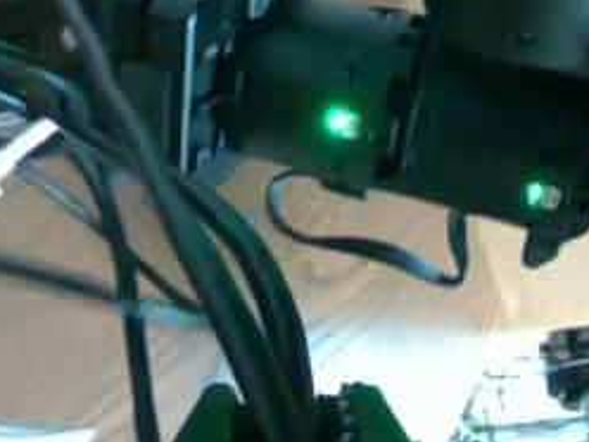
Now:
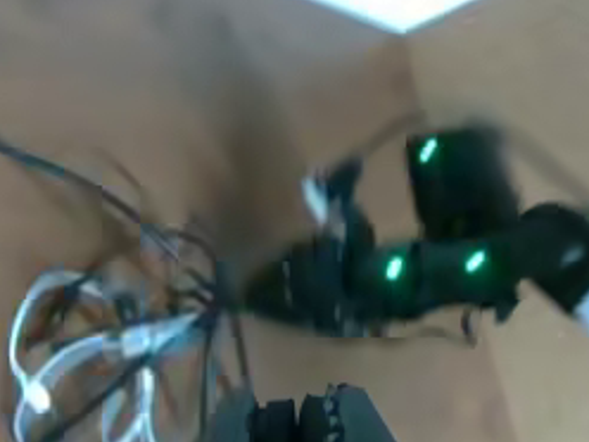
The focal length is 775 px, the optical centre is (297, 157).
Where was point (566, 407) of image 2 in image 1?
hidden
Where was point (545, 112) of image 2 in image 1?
out of view
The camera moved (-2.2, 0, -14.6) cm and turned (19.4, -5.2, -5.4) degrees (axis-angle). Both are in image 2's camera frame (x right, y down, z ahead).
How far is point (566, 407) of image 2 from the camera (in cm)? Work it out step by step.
Match in image 1: hidden, so can't triangulate
Depth by eye ~ 102.2 cm
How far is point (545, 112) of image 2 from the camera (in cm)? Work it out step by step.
Match in image 1: out of view, so can't triangulate
Depth by eye ~ 104.2 cm
